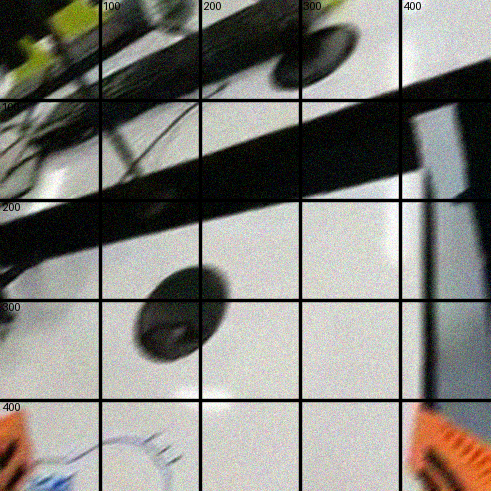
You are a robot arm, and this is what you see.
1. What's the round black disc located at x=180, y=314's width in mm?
89 millimetres
